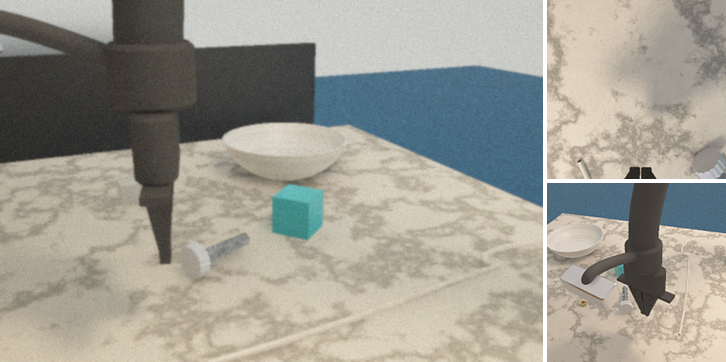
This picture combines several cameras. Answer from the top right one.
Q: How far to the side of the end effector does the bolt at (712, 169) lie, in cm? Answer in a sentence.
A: Laterally, the bolt at (712, 169) lies away from the gripper tips by 6.1 centimeters right.
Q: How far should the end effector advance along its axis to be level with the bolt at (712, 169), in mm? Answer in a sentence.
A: The forward offset of the bolt at (712, 169) from the gripper's fingertips along the tool axis is 21 millimeters.
